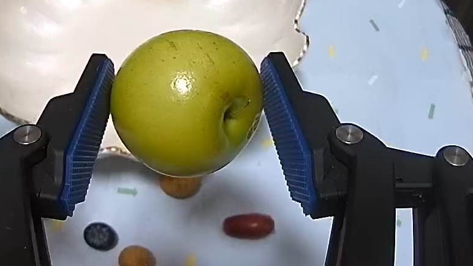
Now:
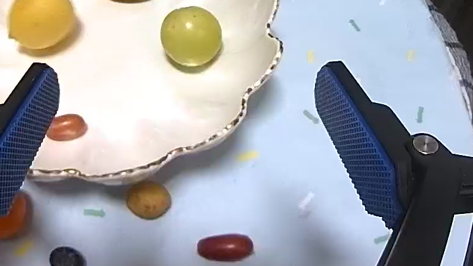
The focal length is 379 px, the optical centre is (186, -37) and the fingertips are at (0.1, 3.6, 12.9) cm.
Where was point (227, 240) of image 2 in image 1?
[250, 219]
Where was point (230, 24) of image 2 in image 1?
[259, 18]
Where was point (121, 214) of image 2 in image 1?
[153, 193]
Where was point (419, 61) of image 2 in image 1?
[432, 61]
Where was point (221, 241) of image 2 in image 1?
[245, 220]
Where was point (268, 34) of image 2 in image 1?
[295, 29]
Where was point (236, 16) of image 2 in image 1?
[266, 11]
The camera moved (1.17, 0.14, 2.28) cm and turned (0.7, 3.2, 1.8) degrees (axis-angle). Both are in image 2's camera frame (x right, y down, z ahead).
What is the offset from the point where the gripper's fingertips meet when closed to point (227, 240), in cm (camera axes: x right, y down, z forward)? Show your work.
In image 1: (250, 219)
Lens distortion: too large to triangulate
Depth ≈ 17.9 cm
Right of the camera ≈ 2.4 cm
Down from the camera ≈ 16.3 cm
From the fingertips = (right, down, depth) − fingertips = (2.4, 16.3, 17.9) − (0.1, 3.6, 12.9) = (2.3, 12.7, 5.0) cm
Between the fingers? no
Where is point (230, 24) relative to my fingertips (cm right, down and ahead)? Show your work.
In image 1: (259, 18)
Lens distortion: small
Corrected for the turn = (259, 18) rotated by (-0.7, -3.2, -1.8) degrees = (239, 20)
Disparity in x = 239 − 230 = 9 px, too small to triangulate
Depth ≈ 31.3 cm
Right of the camera = (x − centre x) × depth ÷ focal length = (230 − 186) × 31.3 ÷ 379 = 3.6 cm
Down from the camera = (y − centre y) × depth ÷ focal length = (24 − (-37)) × 31.3 ÷ 379 = 5.0 cm
From the fingertips = (right, down, depth) − fingertips = (3.6, 5.0, 31.3) − (0.1, 3.6, 12.9) = (3.5, 1.4, 18.4) cm
Between the fingers? no
